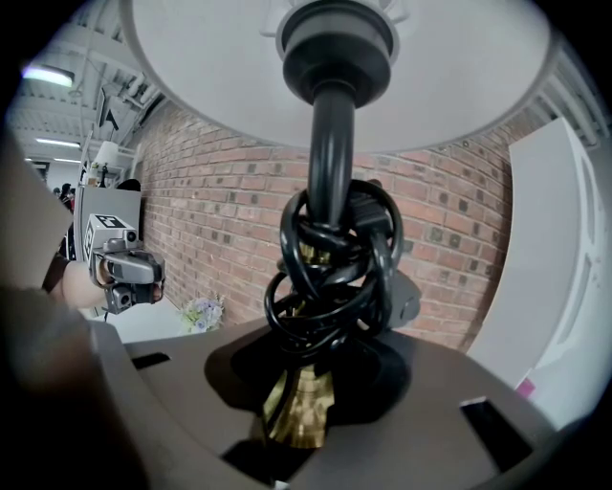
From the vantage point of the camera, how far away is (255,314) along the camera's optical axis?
562mm

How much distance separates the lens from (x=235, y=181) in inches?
20.70

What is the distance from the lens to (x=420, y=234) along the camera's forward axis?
378 millimetres

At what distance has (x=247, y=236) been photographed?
0.533 metres

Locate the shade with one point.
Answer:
[191,76]

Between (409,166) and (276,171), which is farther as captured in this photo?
(276,171)

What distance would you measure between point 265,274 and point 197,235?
1.413 ft

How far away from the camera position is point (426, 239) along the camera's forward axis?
0.374 meters

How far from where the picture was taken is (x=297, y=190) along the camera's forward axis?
461mm

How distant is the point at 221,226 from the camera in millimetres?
565

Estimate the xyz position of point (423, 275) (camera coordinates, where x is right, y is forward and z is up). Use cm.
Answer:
(36.2, 38.5, -9.3)

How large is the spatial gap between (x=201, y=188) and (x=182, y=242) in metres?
0.333

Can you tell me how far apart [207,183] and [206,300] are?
21.30 inches

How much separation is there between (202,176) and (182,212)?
0.247 metres

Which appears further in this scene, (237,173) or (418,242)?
(237,173)

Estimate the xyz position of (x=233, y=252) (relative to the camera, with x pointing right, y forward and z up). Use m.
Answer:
(-0.311, 0.558, -0.026)

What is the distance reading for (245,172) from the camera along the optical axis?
510mm

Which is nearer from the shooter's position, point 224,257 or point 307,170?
point 307,170
